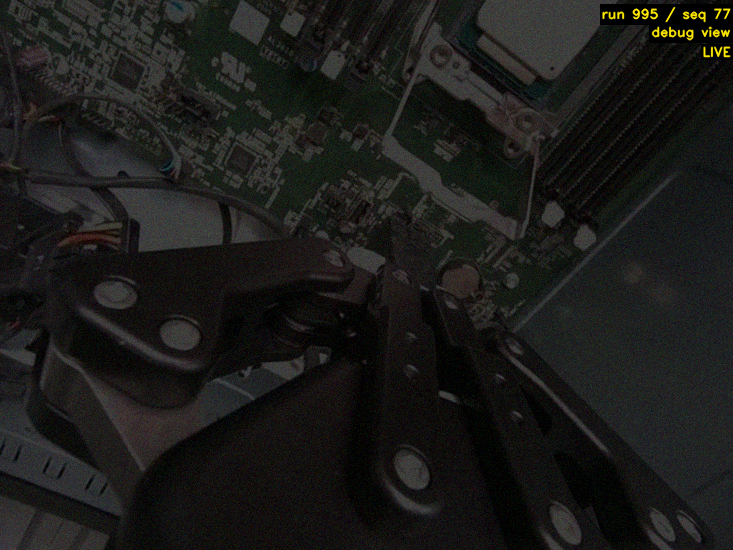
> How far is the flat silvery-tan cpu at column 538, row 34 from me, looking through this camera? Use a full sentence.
The distance from the camera to the flat silvery-tan cpu at column 538, row 34 is 175 mm.
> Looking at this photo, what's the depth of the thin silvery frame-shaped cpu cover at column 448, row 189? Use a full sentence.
The camera is separated from the thin silvery frame-shaped cpu cover at column 448, row 189 by 209 mm.
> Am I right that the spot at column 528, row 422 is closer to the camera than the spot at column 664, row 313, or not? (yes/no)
yes
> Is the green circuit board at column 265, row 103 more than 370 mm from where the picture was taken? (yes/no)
no
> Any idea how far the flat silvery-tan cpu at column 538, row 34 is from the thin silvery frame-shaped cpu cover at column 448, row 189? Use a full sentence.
The distance separating the flat silvery-tan cpu at column 538, row 34 and the thin silvery frame-shaped cpu cover at column 448, row 189 is roughly 71 mm.
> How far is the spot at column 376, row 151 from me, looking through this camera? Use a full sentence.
From the lens, the spot at column 376, row 151 is about 207 mm away.
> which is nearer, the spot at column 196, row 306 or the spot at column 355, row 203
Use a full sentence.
Checking the spot at column 196, row 306 against the spot at column 355, row 203, the one with less depth is the spot at column 196, row 306.
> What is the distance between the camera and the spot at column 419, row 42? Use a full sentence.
The depth of the spot at column 419, row 42 is 182 mm.
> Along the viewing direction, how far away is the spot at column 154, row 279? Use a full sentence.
The camera sees the spot at column 154, row 279 at a depth of 77 mm.
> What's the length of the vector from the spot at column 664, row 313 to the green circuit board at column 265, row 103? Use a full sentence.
The spot at column 664, row 313 and the green circuit board at column 265, row 103 sit about 183 mm from each other.
